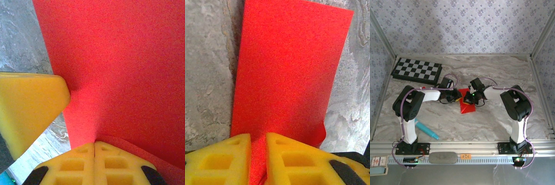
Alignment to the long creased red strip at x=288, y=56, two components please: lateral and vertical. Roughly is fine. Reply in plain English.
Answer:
In the plane normal to the approach direction, the tool must move to align with the long creased red strip at x=288, y=56 by 2 cm to the right and 4 cm up.
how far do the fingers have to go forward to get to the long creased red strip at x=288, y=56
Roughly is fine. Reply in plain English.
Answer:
The forward distance from the fingertips along the gripper's pointing direction to the long creased red strip at x=288, y=56 is 2 cm.
